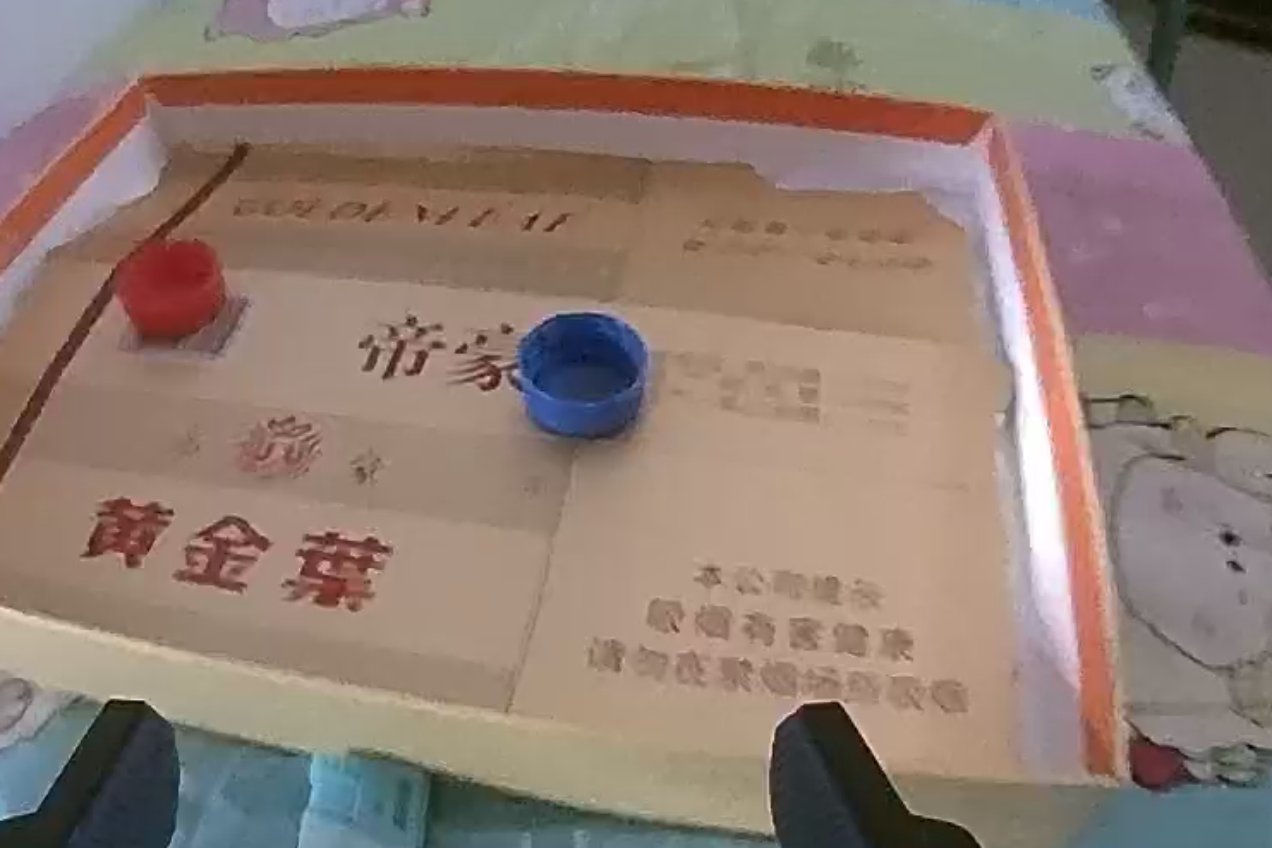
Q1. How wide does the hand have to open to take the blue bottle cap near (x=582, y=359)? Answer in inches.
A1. 1.2 inches

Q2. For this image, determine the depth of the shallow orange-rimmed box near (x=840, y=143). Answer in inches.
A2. 12.3 inches

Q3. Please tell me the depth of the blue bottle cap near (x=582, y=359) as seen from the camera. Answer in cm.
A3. 26.1 centimetres

